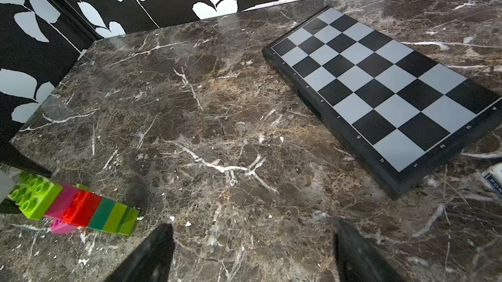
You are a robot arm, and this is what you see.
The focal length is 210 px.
(1) Is 'go right' good advice for getting the gripper to the toy building blocks near x=82, y=207, judging by the camera view?
Solution: No.
(2) Which side of the toy building blocks near x=82, y=207 do I nudge, right or left, so it ends up closer to the middle of the image?
Solution: Left.
